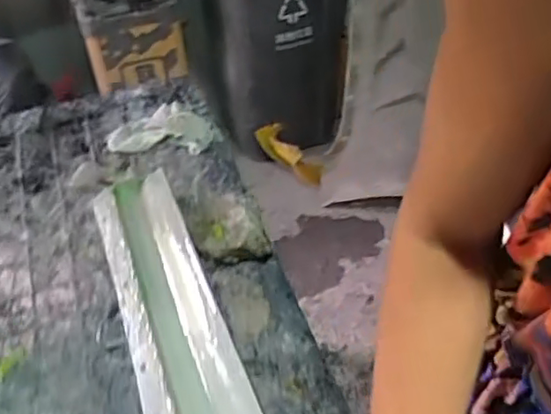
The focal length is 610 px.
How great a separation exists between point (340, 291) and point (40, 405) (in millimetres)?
1223

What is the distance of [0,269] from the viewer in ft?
2.596

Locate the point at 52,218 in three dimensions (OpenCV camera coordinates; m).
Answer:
(-0.309, 0.016, 0.841)

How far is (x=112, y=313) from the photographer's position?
0.725 m

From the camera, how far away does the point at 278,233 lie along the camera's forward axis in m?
2.049

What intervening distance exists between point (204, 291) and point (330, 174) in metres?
1.426

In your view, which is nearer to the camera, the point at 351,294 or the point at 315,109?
the point at 351,294

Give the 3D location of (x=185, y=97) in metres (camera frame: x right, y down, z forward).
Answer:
(-0.150, -0.182, 1.006)

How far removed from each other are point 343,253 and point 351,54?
0.616 metres

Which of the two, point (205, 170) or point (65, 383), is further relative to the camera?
point (205, 170)

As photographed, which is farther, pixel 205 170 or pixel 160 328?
pixel 205 170

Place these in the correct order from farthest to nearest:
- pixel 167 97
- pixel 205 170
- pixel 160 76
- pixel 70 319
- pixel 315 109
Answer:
pixel 315 109 > pixel 160 76 > pixel 167 97 > pixel 205 170 > pixel 70 319

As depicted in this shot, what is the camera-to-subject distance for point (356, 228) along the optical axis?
202.8 centimetres

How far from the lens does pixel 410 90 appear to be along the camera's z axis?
5.838 ft

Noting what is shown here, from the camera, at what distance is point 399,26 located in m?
1.748

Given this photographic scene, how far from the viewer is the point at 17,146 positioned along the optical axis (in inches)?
36.90

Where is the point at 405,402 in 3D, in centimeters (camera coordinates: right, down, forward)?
(8.1, 12.3, 38.6)

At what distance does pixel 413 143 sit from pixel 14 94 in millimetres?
1282

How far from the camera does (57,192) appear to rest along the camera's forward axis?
86.4 centimetres

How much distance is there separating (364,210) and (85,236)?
51.84 inches

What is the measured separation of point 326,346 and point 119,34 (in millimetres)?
1139

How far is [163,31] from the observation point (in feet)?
6.379

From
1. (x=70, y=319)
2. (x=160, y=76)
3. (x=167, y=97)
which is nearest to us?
(x=70, y=319)
